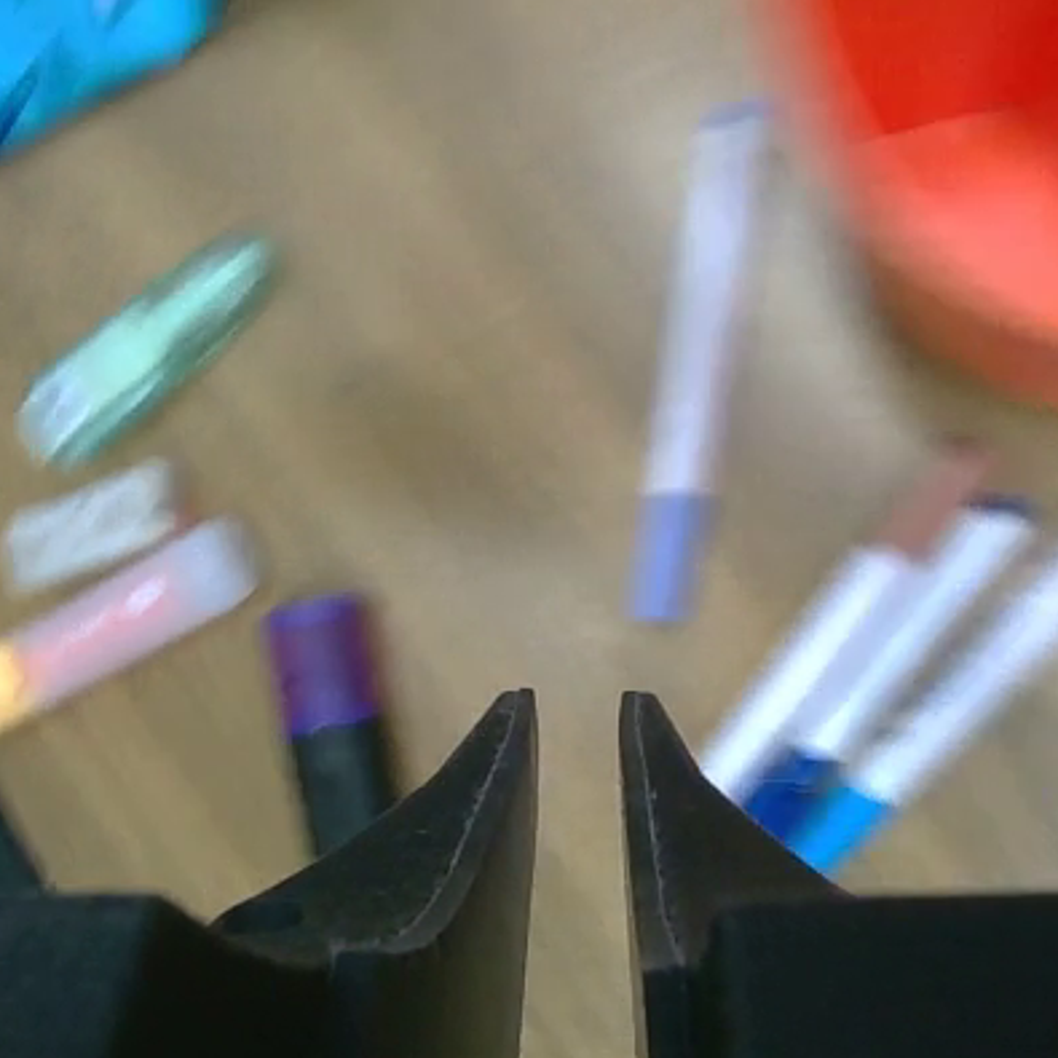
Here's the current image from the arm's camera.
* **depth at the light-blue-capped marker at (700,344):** 24.5 cm
